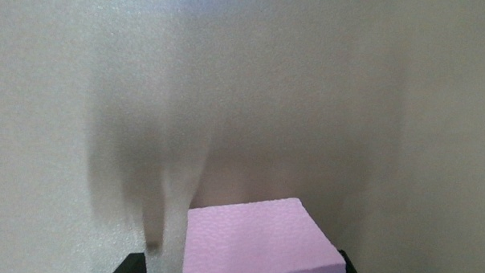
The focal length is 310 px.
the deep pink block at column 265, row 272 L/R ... right
